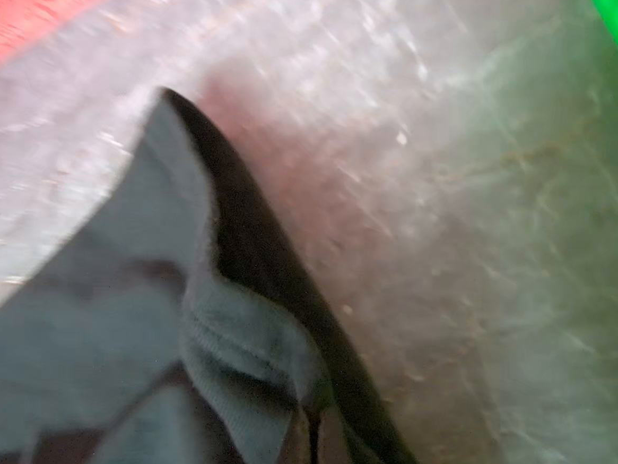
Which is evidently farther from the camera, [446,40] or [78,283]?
[78,283]

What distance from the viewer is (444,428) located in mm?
112

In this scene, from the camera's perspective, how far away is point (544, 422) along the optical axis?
103mm

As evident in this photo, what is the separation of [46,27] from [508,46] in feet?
0.92

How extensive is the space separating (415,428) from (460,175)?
0.08 m

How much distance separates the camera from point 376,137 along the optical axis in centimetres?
13.7

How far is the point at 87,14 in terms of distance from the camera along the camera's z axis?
0.22 meters

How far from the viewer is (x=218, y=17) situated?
7.07 inches

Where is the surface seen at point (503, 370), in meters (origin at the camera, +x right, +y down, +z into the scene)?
(0.059, 0.039, 0.109)

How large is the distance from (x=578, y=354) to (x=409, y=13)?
0.13 meters

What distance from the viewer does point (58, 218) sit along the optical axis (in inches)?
7.81

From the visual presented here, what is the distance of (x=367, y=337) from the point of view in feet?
0.41

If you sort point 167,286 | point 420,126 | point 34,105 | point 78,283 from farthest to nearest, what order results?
point 34,105, point 78,283, point 167,286, point 420,126

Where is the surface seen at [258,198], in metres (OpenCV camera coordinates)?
(-0.022, -0.013, 0.150)

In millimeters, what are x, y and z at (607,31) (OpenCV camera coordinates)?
(95, -60, 114)

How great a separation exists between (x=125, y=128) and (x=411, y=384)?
0.591 feet

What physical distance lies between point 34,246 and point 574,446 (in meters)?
0.26

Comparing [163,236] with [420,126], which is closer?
[420,126]

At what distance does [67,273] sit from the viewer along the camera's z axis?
7.13 inches

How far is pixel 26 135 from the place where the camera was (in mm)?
225

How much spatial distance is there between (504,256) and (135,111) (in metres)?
0.18

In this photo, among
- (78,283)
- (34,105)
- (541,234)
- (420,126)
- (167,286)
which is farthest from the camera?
(34,105)
